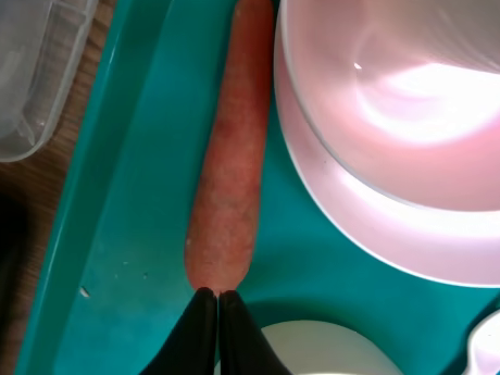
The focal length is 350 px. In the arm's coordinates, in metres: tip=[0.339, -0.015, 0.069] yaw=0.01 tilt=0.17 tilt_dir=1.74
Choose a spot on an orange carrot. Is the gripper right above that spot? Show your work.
Orange carrot: pixel (228, 170)
Where the gripper would land: (219, 232)
Offset right in the picture: about 0.003 m
Offset up in the picture: about 0.025 m
Picture right, in the arm's axes = (cos(yaw), sin(yaw)) = (cos(0.01), sin(0.01)) = (1.000, 0.010)
Picture up, in the arm's axes = (-sin(yaw), cos(yaw)) = (-0.010, 1.000)
Move = offset right * picture right + offset up * picture up = 0.003 * (1.000, 0.010) + 0.025 * (-0.010, 1.000) = (0.003, 0.025) m
Target = tip + move = (0.339, -0.015) + (0.003, 0.025) = (0.342, 0.010) m
Distance to move = sqrt(0.003^2 + 0.025^2) = 0.025 m
Lined up (within 0.02 m)? 0.025 >= 0.02, so no
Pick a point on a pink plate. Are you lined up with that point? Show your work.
Pink plate: pixel (413, 234)
Where the gripper would land: (219, 232)
Offset right in the picture: about 0.086 m
Offset up in the picture: about -0.006 m
Picture right, in the arm's axes = (cos(yaw), sin(yaw)) = (cos(0.01), sin(0.01)) = (1.000, 0.010)
Picture up, in the arm's axes = (-sin(yaw), cos(yaw)) = (-0.010, 1.000)
Move = offset right * picture right + offset up * picture up = 0.086 * (1.000, 0.010) + (-0.006) * (-0.010, 1.000) = (0.086, -0.005) m
Target = tip + move = (0.339, -0.015) + (0.086, -0.005) = (0.425, -0.020) m
Distance to move = sqrt(0.086^2 + (-0.005)^2) = 0.086 m
Lined up (within 0.02 m)? 0.086 >= 0.02, so no
